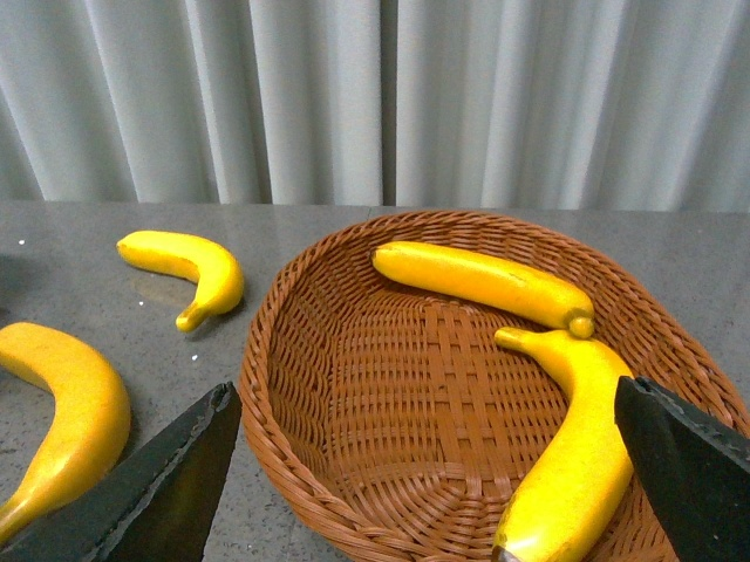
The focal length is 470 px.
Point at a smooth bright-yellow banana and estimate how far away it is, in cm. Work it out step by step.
Position in the image: (509, 286)
Edge pixels: (377, 247), (594, 313)
Apparent span = sqrt((594 - 377)^2 + (313 - 247)^2) = 227 px
Real span ≈ 18.0 cm
Distance = focal length * real span / apparent span = 470 * 18.0 / 227 = 37.3 cm
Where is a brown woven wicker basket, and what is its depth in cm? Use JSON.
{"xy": [396, 427], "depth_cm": 28.5}
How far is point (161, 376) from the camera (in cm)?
34.2
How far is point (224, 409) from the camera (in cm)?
9.2
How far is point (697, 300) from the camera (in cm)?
43.0
